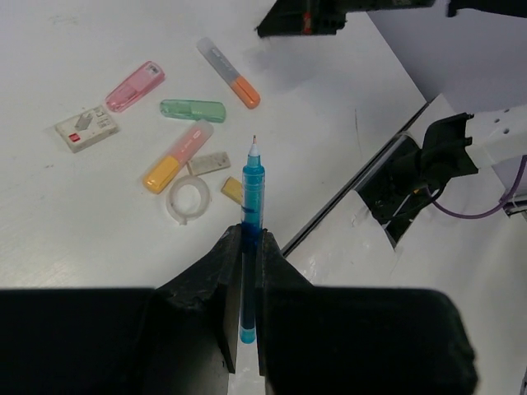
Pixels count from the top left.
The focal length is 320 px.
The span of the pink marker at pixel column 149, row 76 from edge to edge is 1 inch.
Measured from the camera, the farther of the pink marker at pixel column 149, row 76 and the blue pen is the pink marker.
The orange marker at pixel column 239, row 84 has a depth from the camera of 18 inches.
